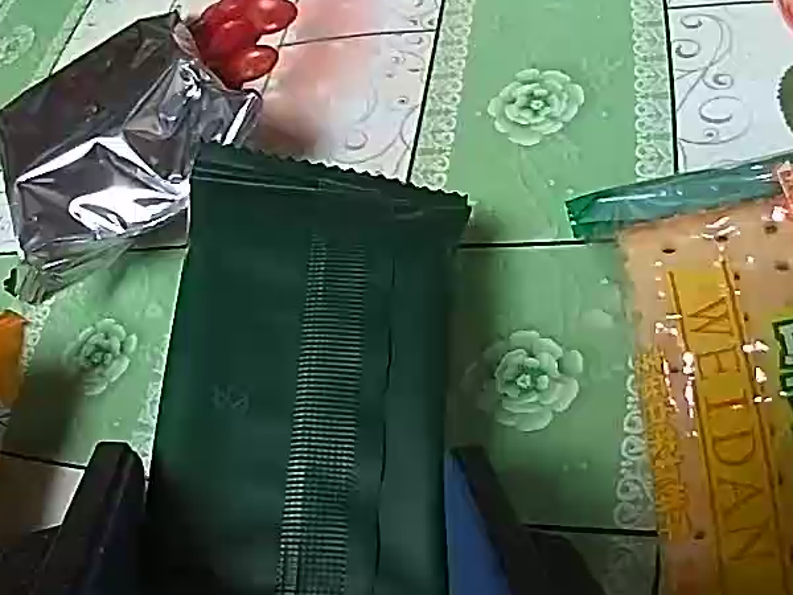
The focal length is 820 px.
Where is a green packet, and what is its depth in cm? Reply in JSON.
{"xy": [303, 423], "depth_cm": 11.8}
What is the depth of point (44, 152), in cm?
20.1
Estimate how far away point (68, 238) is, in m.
0.19
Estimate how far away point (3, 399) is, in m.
0.17
